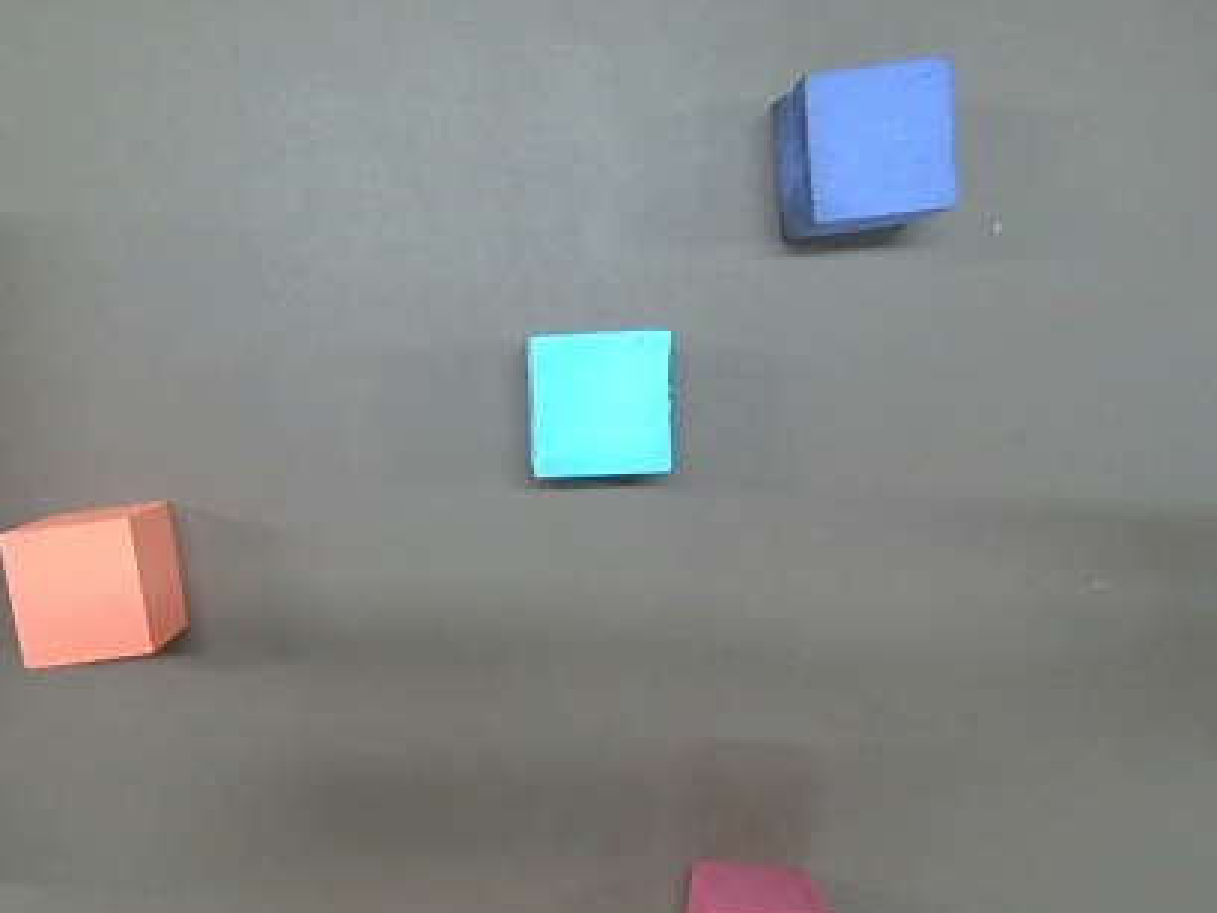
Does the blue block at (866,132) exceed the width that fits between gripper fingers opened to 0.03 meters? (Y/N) Y
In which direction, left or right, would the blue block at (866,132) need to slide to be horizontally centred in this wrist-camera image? left
